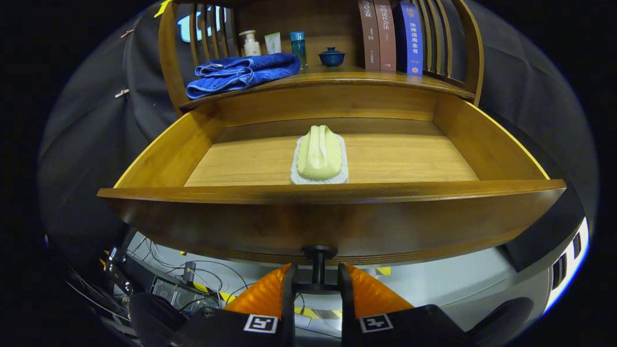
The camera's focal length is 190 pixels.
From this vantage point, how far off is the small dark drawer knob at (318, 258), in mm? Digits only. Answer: 115
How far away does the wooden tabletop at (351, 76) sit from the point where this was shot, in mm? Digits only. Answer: 269
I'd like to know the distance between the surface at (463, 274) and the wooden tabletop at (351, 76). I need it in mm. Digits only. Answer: 1021
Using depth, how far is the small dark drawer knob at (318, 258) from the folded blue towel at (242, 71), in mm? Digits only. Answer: 327
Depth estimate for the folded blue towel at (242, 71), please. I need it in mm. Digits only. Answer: 268
